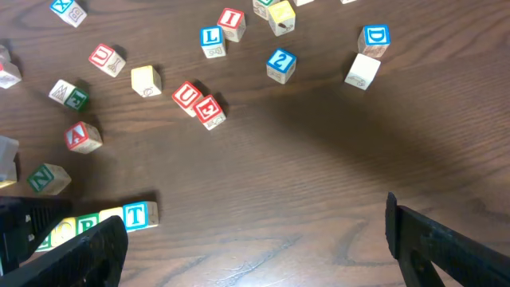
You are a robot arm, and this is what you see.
Input: If you pan a magnifier downward starting at the photo's top edge, which of the blue-lettered cube at [211, 33] or the red-lettered cube at [208, 110] does it pass over first?
Output: the blue-lettered cube
Input: Trimming the picture strip by strip from its top, does the red-lettered cube at [208, 110] survive longer than the blue-lettered cube at [211, 33]?
Output: yes
